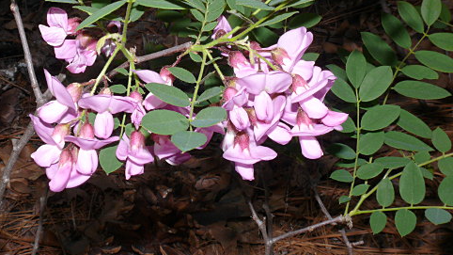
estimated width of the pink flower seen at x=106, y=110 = 21 mm
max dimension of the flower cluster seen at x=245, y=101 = 165 mm
